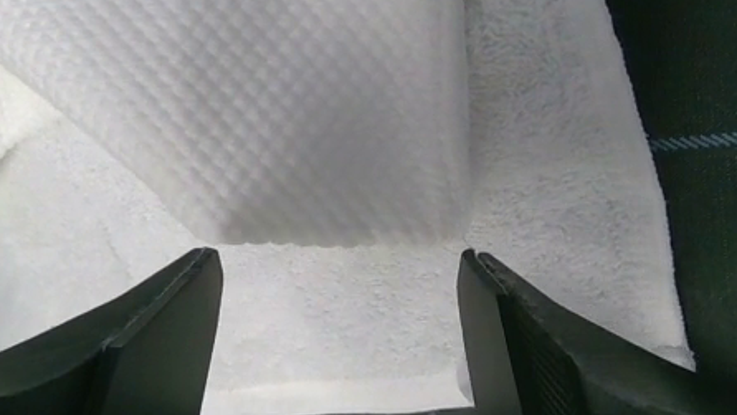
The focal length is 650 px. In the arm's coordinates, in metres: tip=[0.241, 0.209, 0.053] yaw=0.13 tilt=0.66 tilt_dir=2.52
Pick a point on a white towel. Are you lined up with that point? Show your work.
White towel: pixel (331, 329)
Spot straight below the gripper: (356, 253)
Gap right in the image ≈ -0.028 m
Gap up in the image ≈ -0.057 m
Image right, in the arm's axes = (cos(yaw), sin(yaw)) = (cos(0.13), sin(0.13)) = (0.992, 0.130)
Image up, in the arm's axes = (-sin(yaw), cos(yaw)) = (-0.130, 0.992)
Move = gap right × image right + gap up × image up = -0.028 × (0.992, 0.130) + (-0.057) × (-0.130, 0.992) = (-0.020, -0.060) m
Goal = tip + move = (0.241, 0.209) + (-0.020, -0.060) = (0.221, 0.149) m
Distance to move = √((-0.020)² + (-0.060)²) = 0.063 m
Lined up (within 0.02 m)? 0.063 ≥ 0.02, so no
